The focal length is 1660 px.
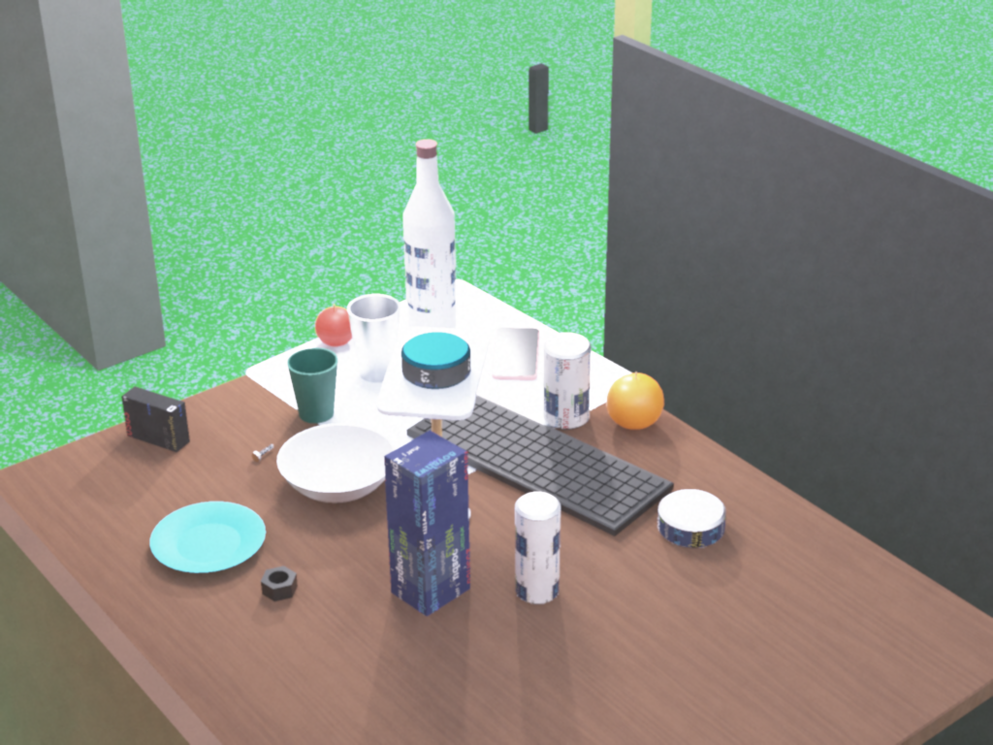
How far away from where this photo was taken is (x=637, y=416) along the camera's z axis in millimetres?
2274

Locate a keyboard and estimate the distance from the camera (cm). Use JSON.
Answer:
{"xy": [552, 466], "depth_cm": 221.2}

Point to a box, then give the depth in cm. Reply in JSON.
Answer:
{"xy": [428, 522], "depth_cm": 191.4}

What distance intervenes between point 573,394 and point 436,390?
343 mm

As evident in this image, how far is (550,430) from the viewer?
2.29 meters

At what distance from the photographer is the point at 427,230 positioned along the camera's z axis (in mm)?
2434

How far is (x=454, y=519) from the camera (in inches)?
76.71

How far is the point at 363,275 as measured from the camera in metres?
4.46

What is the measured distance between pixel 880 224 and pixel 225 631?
105.5 cm

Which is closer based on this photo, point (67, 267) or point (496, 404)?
point (496, 404)

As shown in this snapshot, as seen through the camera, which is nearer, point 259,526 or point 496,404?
point 259,526

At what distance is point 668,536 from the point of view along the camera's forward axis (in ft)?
6.87

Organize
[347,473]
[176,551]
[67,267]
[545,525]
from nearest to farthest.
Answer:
1. [545,525]
2. [176,551]
3. [347,473]
4. [67,267]

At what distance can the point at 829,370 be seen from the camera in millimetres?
2495

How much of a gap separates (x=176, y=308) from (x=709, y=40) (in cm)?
245.4

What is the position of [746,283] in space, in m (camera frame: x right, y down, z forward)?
(0.387, -0.138, 2.580)

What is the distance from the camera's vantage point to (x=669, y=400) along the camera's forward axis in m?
2.84

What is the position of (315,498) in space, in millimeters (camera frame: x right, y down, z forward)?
(-233, 162, 2142)

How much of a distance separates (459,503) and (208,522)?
1.245 feet
